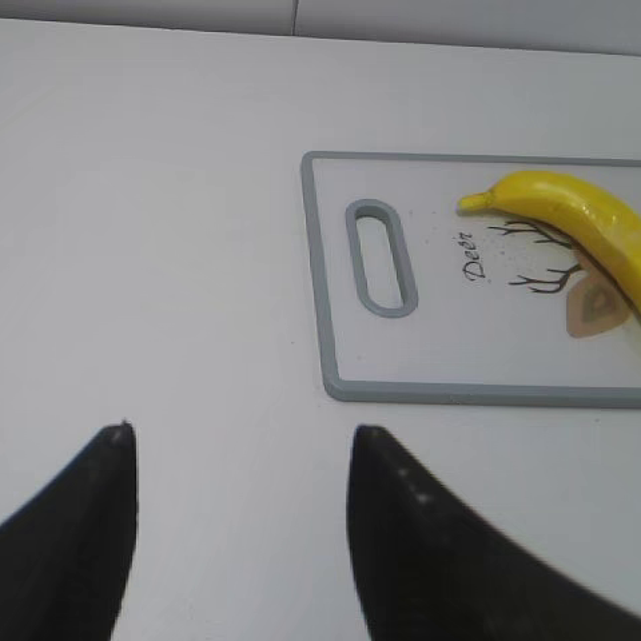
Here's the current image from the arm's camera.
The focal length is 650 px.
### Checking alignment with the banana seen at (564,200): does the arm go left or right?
right

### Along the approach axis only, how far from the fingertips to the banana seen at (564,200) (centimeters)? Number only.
35.7

